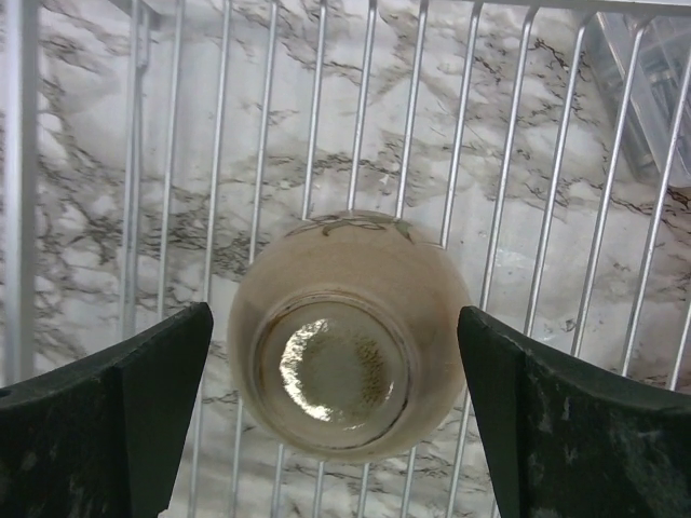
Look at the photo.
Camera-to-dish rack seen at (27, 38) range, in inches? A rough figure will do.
7 in
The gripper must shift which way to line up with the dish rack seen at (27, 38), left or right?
left
